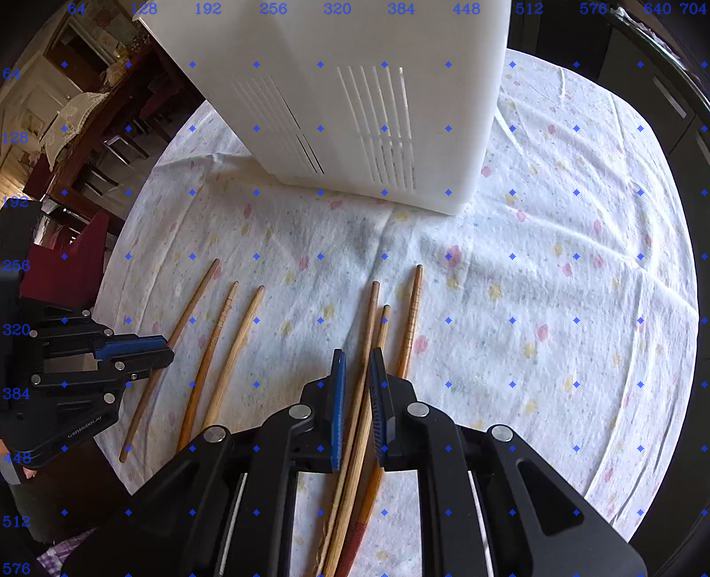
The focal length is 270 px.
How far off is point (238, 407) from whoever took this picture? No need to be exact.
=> approx. 15 centimetres
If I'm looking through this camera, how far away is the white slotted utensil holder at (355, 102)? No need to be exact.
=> approx. 9 centimetres
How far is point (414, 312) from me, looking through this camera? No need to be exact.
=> approx. 14 centimetres
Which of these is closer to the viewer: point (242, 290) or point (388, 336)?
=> point (388, 336)
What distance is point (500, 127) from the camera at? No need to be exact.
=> approx. 16 centimetres
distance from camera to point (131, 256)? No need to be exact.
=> approx. 21 centimetres
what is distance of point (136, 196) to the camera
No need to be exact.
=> approx. 150 centimetres
